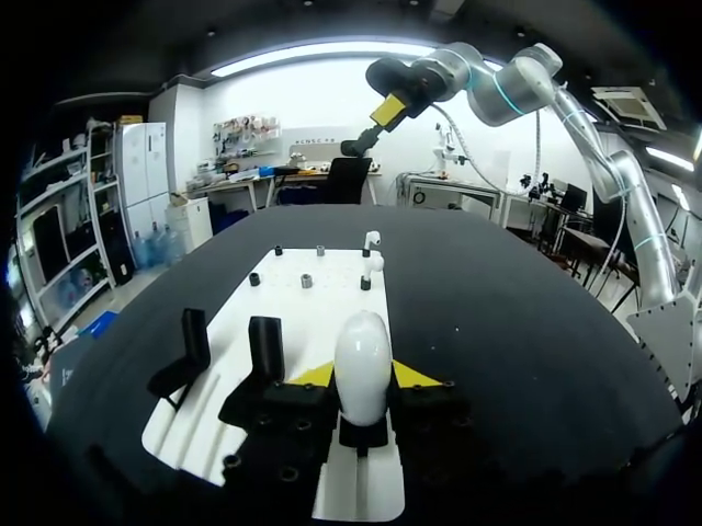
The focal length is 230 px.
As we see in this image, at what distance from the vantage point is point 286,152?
2.65m

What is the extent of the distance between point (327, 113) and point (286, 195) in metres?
1.25

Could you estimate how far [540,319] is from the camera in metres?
0.20

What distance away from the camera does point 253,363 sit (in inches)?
4.79

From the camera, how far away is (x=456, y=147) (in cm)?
244.2

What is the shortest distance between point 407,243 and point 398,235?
45 mm

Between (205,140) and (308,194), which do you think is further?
(205,140)

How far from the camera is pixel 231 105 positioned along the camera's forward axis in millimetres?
2272

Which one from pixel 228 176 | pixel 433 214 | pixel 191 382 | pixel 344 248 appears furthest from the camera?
pixel 228 176

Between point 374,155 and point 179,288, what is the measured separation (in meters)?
2.89

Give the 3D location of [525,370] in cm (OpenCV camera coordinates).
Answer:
(13.0, 7.8, 14.5)

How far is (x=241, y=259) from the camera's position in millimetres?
312

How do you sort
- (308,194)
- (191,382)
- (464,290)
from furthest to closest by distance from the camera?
(308,194) > (464,290) > (191,382)

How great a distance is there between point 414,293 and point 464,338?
0.08 metres

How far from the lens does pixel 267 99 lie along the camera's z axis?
228.4cm

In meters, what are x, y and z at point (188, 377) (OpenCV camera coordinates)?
(-0.114, 0.064, 0.103)

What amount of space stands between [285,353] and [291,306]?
0.06 metres

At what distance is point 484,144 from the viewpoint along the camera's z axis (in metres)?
2.48

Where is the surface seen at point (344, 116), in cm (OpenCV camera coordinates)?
(-28.5, -204.5, 244.8)

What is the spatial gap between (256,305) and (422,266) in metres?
0.21

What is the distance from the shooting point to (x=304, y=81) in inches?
86.48

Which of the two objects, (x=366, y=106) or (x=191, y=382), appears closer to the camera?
(x=191, y=382)

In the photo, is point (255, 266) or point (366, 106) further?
point (366, 106)
